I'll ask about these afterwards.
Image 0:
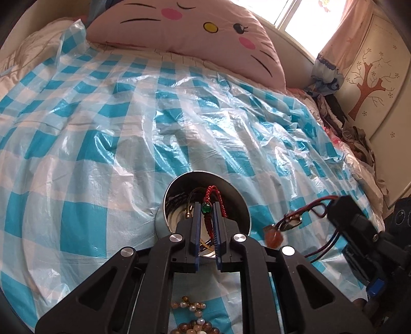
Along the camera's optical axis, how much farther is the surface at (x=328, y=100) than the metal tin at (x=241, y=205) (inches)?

30.7 inches

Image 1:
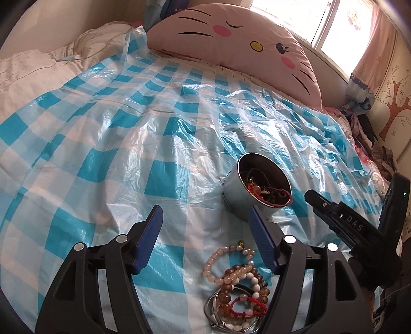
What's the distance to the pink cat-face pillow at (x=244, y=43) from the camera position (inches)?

23.9 inches

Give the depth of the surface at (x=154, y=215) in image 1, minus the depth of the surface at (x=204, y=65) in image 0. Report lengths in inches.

-19.7 inches

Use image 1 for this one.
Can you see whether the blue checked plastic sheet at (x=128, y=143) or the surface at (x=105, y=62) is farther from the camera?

the surface at (x=105, y=62)

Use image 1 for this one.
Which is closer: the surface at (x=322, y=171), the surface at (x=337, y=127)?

the surface at (x=322, y=171)

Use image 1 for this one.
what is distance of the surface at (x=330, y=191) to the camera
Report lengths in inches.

11.1 inches

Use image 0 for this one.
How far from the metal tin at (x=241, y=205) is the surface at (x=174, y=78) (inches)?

18.2 inches

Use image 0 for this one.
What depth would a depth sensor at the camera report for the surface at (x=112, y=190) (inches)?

6.2 inches

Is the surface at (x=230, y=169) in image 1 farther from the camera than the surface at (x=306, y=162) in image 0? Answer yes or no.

no

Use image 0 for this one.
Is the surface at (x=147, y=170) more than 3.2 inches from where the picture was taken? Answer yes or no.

yes

